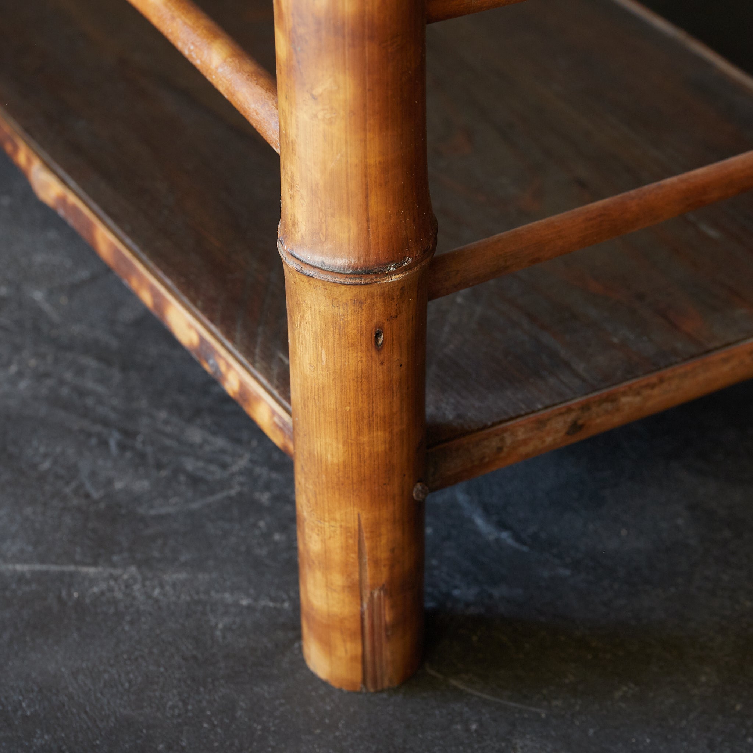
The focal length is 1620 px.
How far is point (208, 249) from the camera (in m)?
0.51
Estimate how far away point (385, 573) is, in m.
0.44
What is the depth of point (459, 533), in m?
0.53
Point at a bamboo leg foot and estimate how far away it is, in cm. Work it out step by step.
Pixel: (357, 475)
Edge pixels: (354, 285), (364, 689)
Size in the image = √((364 - 354)² + (689 - 285)²) = 404 px
True size ≈ 10.5 cm
Depth = focal length × true size / size in the image = 1620 × 10.5 / 404 = 42.1 cm
